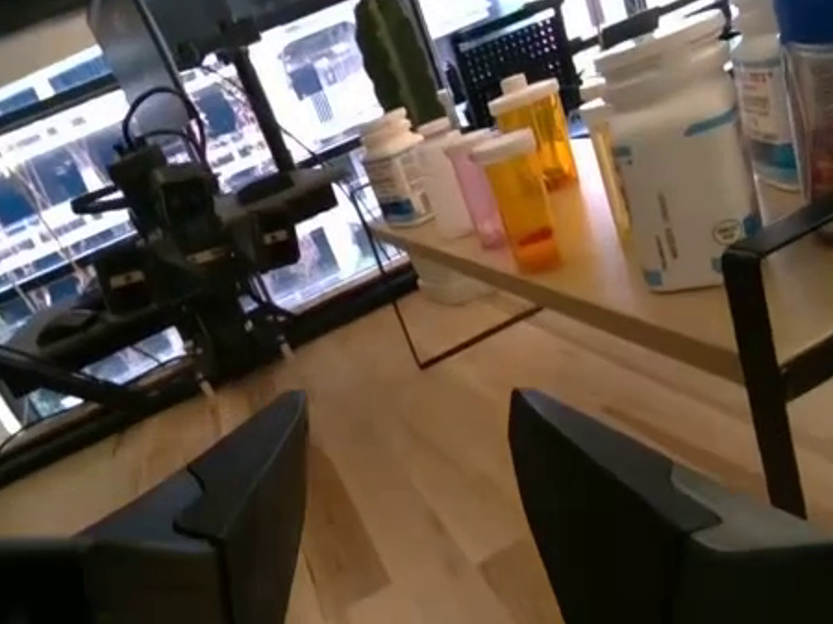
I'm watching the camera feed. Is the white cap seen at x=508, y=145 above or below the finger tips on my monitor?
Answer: above
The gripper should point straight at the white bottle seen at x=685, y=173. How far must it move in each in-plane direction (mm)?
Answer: 91 millimetres right; 31 millimetres up
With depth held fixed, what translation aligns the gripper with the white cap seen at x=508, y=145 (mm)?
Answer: 52 millimetres right; 32 millimetres up
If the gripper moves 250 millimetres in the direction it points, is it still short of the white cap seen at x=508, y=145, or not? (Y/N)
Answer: N
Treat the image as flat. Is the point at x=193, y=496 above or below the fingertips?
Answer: below
